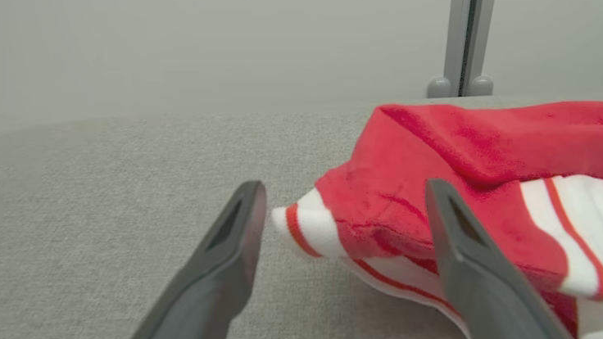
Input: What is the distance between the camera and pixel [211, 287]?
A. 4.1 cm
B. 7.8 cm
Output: B. 7.8 cm
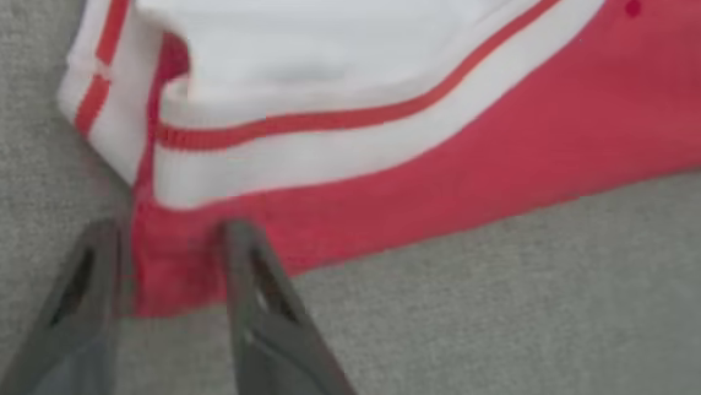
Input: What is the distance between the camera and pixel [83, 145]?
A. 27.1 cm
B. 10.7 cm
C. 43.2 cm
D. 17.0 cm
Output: B. 10.7 cm
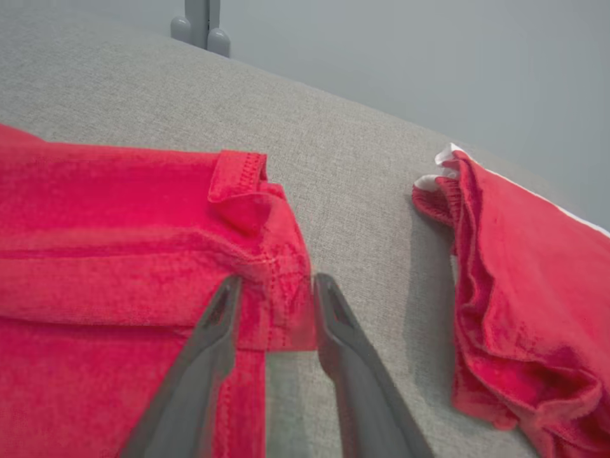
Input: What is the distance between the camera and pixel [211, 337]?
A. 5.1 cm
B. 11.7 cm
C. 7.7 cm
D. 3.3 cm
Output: C. 7.7 cm
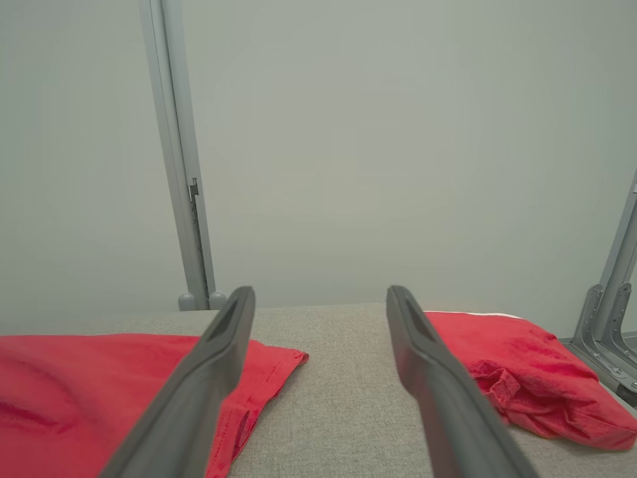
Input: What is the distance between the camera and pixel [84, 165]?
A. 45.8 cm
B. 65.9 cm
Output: B. 65.9 cm
